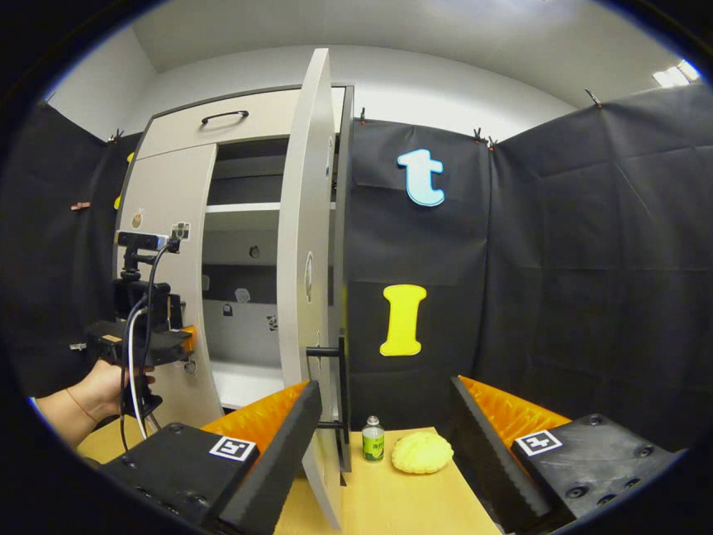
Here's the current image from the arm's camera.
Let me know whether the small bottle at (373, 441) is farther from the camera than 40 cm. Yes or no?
yes
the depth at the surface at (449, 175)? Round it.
82 cm
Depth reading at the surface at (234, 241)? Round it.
65 cm
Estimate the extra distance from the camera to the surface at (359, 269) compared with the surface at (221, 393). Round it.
33 cm
